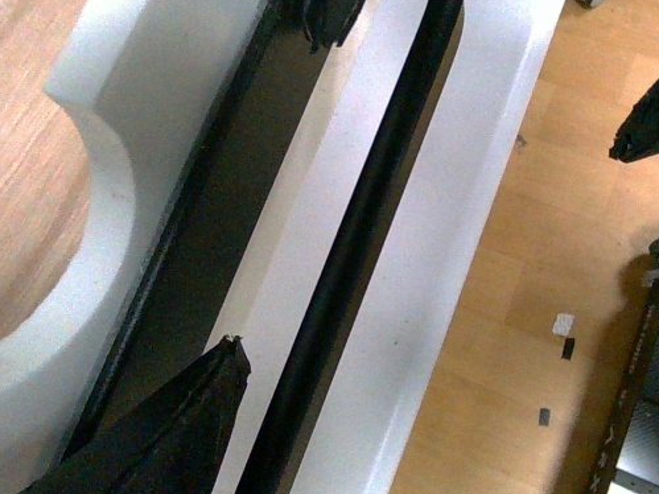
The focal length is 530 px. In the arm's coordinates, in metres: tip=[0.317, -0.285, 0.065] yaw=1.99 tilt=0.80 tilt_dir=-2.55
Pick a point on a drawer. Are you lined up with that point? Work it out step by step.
Drawer: pixel (177, 41)
Going straight down, the gripper lands at: (477, 372)
Offset right in the picture ≈ -0.038 m
Offset up in the picture ≈ 0.041 m
Picture right, in the arm's axes = (cos(yaw), sin(yaw)) = (cos(1.99), sin(1.99)) = (-0.407, 0.913)
Picture up, in the arm's axes = (-sin(yaw), cos(yaw)) = (-0.913, -0.407)
Move = offset right · picture right + offset up · picture up = -0.038 · (-0.407, 0.913) + 0.041 · (-0.913, -0.407) = (-0.022, -0.051) m
Target = tip + move = (0.317, -0.285) + (-0.022, -0.051) = (0.295, -0.336) m
Length of the move = √((-0.022)² + (-0.051)²) = 0.056 m
Lined up (within 0.02 m)? 0.056 ≥ 0.02, so no
